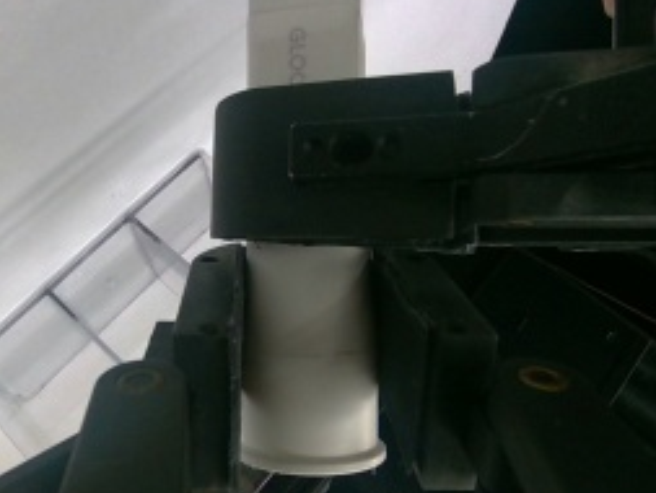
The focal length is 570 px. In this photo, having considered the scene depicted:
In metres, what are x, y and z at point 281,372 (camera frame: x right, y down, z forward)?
(-0.008, 0.020, 0.089)

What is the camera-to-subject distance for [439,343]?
0.242 ft

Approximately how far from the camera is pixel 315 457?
0.088 metres

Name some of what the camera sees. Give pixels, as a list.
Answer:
- clear box (84, 312)

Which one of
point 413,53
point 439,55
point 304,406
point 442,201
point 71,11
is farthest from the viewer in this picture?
point 439,55

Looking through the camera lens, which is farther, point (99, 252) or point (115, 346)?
point (115, 346)

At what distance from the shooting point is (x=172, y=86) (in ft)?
0.621

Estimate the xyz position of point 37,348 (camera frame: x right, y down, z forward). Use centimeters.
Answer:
(-11.7, 4.1, 21.3)

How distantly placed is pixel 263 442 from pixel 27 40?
11.3 centimetres

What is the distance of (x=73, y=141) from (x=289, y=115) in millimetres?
122

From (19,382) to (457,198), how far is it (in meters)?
0.217

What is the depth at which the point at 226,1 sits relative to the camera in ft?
0.613

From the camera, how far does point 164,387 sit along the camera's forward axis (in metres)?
0.067

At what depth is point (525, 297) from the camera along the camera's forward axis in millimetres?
1690

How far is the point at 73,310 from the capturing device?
0.218 m

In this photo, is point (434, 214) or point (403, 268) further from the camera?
point (403, 268)

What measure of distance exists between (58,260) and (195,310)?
13.9 cm

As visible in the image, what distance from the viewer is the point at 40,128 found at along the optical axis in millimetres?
151
